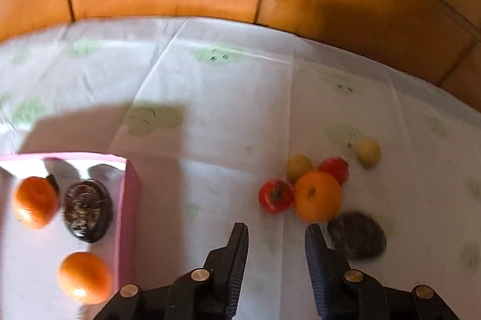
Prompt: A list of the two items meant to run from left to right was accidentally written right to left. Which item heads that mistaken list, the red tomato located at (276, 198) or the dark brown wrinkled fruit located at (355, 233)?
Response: The dark brown wrinkled fruit.

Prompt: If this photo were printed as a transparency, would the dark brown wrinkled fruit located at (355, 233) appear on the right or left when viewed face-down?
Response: Left.

